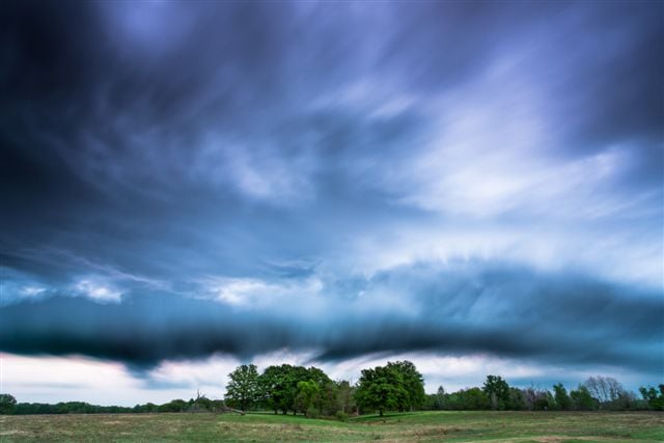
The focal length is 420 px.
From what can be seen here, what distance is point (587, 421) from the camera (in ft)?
211

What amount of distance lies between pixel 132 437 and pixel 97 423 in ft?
77.4

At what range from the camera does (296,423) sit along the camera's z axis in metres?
74.2

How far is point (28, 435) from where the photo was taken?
43719 mm

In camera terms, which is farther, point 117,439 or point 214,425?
point 214,425

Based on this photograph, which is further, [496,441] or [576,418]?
[576,418]

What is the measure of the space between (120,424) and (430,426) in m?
47.4

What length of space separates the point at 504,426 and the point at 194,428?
43.1 meters

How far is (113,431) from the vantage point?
50562 mm

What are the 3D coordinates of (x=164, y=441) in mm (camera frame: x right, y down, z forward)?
(-17118, 22471, 42406)

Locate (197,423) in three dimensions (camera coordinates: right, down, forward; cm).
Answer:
(-2124, 3199, 6562)

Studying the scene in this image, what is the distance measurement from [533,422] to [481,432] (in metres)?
20.2

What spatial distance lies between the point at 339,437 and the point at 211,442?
16644mm

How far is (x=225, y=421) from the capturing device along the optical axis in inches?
2798

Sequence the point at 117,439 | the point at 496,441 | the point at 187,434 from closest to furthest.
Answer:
the point at 496,441 < the point at 117,439 < the point at 187,434

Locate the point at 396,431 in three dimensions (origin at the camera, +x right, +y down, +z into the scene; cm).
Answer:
(956, 3089, 6119)

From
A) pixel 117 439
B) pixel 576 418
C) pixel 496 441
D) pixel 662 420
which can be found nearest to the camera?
pixel 496 441

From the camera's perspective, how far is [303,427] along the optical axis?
65.9 metres

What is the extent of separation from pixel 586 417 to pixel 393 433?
153 feet

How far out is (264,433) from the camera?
177ft

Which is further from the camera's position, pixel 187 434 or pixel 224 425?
pixel 224 425

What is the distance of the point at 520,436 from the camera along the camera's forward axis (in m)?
40.4

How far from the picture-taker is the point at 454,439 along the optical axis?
1716 inches
